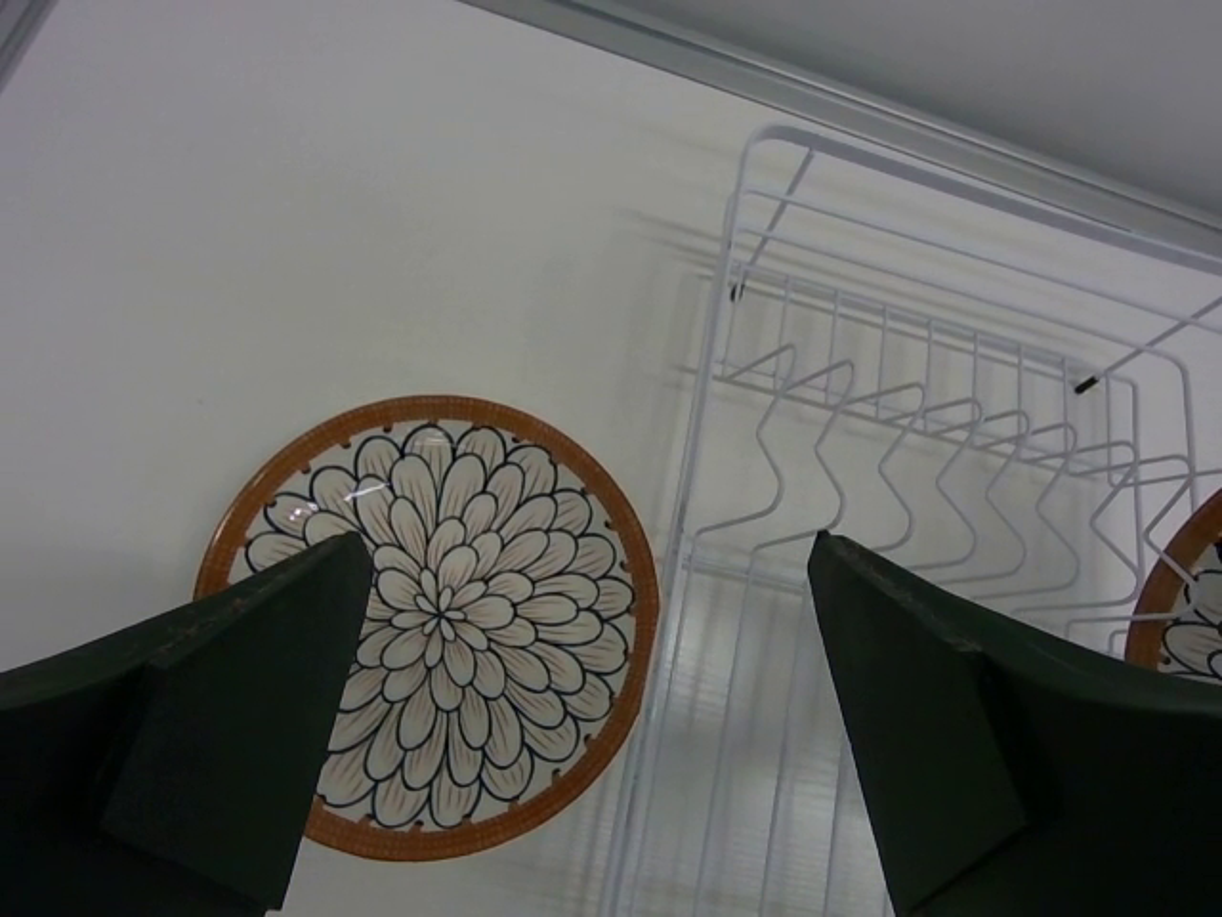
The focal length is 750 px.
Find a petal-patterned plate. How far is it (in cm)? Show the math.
Location: (503, 660)
Endpoints: (350, 411), (539, 822)
Apparent size = √((539 − 350)² + (822 − 411)²) = 452 px
Actual size ≈ 20.6 cm
Depth = focal length × actual size / apparent size = 750 × 20.6 / 452 = 34.2 cm
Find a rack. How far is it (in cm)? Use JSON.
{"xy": [936, 377], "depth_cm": 46.1}
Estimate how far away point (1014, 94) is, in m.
0.518
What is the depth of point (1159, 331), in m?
0.503
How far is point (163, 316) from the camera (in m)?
0.385
